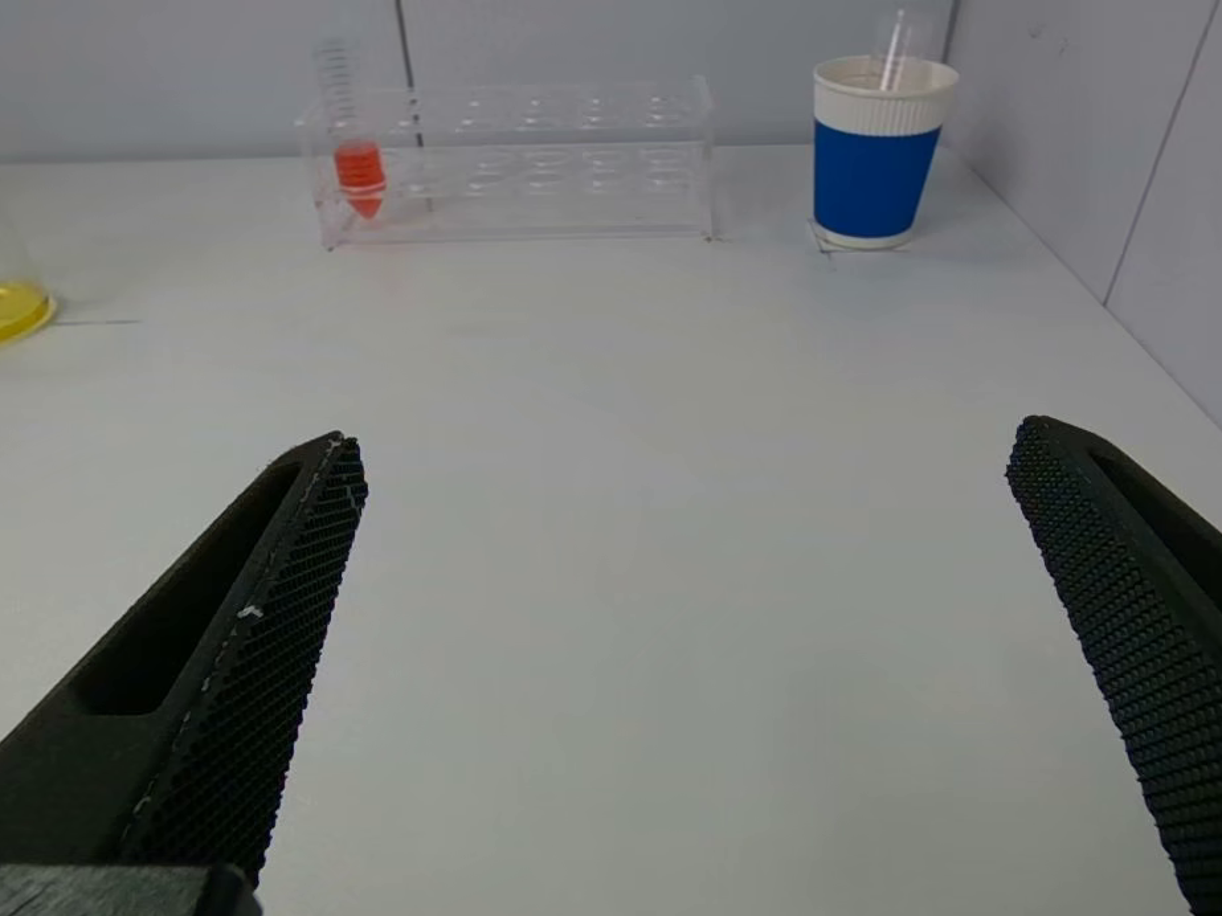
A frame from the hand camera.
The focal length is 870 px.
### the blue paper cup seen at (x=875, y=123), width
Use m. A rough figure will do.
Around 0.06m across.

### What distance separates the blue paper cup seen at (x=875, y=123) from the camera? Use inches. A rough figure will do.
Estimated at 18in.

